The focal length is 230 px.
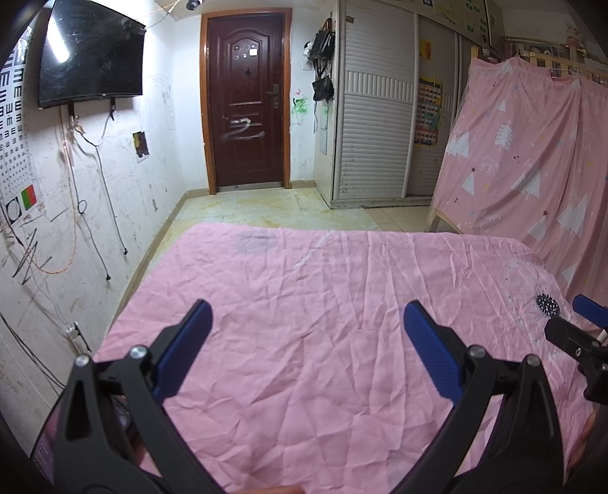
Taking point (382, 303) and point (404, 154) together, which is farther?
point (404, 154)

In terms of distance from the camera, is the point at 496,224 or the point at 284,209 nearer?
the point at 496,224

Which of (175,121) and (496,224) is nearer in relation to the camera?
(496,224)

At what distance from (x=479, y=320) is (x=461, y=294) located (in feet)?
0.129

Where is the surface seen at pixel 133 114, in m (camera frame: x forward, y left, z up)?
(1.063, 1.162, 0.834)

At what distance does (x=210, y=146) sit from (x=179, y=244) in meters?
2.234

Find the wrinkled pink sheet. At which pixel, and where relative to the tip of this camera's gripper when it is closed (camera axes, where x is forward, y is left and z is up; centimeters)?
(304,274), offset (11.2, 0.3, -0.1)

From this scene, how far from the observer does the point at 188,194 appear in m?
2.308

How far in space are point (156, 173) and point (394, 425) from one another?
2.041 metres

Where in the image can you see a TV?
(91, 57)

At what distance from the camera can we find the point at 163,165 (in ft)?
5.505

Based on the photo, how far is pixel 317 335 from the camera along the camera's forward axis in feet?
0.587

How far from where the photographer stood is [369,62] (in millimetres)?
1434

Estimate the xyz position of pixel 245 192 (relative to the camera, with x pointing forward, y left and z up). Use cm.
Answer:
(241.8, 67.0, 50.8)

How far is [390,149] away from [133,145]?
2.040m

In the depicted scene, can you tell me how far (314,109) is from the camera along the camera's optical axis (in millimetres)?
2099

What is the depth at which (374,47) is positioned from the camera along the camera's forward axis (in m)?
1.359

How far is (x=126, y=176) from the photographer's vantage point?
1.097 metres

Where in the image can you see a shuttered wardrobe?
(372, 133)

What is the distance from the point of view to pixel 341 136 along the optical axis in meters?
1.758

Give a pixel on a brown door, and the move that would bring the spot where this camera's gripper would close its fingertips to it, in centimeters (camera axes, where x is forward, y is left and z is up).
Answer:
[247, 106], offset (190.1, 60.6, 137.1)
